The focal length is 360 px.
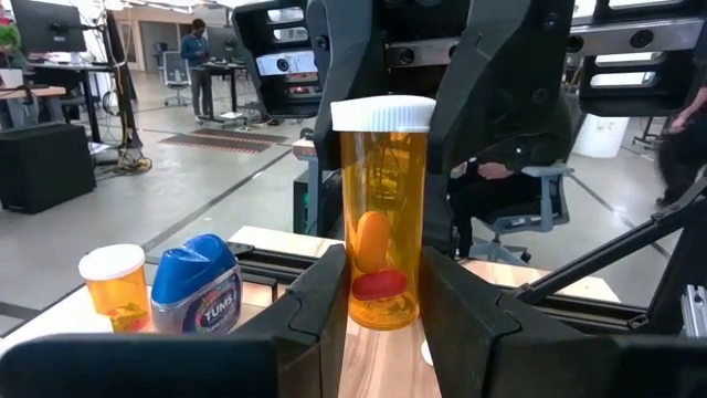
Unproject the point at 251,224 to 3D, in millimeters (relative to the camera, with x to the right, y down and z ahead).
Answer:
(-785, 172, 2690)

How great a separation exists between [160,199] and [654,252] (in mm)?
3774

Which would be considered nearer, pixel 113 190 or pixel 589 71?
pixel 589 71

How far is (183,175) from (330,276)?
152.99 inches

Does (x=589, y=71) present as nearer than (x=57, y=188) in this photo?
Yes

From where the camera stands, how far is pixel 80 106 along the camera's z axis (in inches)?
149.42

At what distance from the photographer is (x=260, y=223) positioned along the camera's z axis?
2717mm

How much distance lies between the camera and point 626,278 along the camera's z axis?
2135mm

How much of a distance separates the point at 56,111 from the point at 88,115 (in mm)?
545

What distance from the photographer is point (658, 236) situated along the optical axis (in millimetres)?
484

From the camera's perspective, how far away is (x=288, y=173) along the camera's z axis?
3.818 meters

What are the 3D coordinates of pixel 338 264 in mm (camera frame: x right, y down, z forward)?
(-4, 16, 90)

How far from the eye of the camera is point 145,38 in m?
5.446

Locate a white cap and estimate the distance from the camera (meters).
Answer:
(384, 115), 0.086 meters

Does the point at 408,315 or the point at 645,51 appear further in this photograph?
the point at 645,51

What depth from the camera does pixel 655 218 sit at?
0.487 meters

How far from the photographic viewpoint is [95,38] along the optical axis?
383.0 cm

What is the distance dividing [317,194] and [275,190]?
5.613 ft
